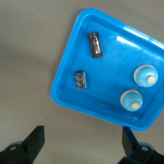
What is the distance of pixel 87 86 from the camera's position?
390mm

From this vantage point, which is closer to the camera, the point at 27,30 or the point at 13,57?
the point at 27,30

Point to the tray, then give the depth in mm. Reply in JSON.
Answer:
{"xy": [64, 99], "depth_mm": 385}

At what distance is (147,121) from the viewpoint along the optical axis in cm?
41.1

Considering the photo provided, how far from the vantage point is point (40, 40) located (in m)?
0.349

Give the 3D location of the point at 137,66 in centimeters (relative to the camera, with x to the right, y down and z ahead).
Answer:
(15.8, -4.4, 36.8)

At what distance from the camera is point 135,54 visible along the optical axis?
356 mm

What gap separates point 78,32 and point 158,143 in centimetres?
48.5

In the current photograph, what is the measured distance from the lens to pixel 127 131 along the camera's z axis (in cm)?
13.2

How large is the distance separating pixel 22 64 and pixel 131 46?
298mm

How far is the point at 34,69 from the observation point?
1.233 ft

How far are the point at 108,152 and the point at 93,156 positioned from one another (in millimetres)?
58

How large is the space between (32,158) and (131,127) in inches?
14.30

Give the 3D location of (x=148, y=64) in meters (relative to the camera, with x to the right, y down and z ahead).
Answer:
(0.189, -0.050, 0.365)

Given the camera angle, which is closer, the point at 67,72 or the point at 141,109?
the point at 67,72

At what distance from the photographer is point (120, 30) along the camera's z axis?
319 mm

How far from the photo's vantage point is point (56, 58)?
36.5 cm
